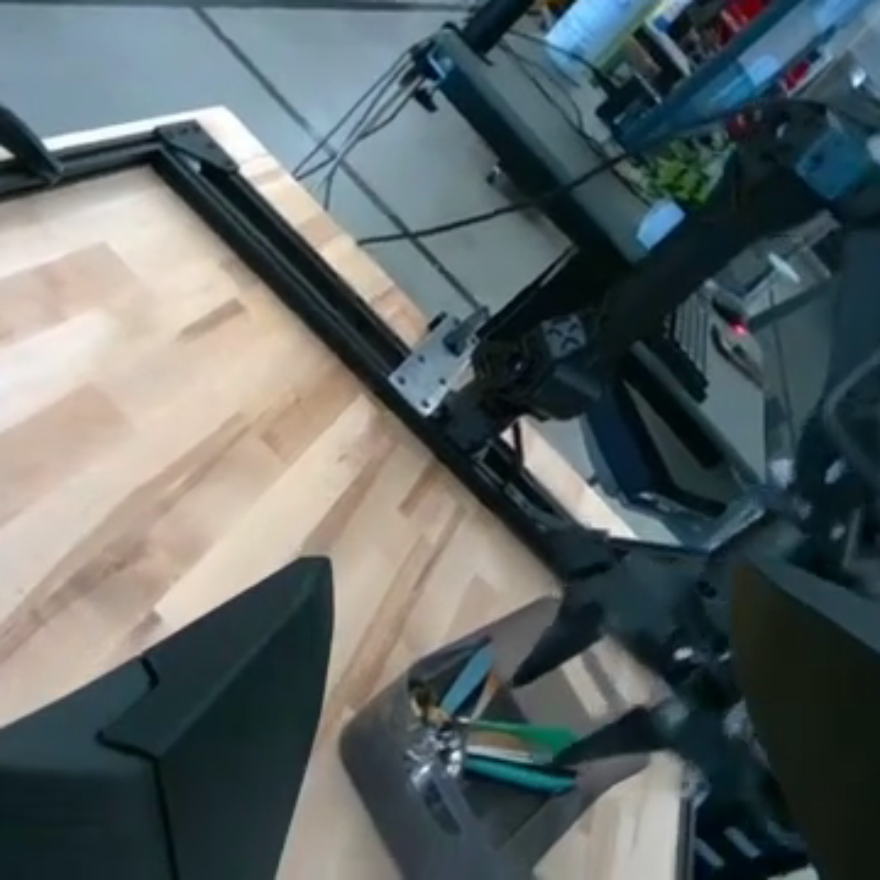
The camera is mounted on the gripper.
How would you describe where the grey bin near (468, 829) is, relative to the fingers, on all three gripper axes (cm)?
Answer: 0.8 cm to the left, 28.9 cm down, 23.9 cm forward.
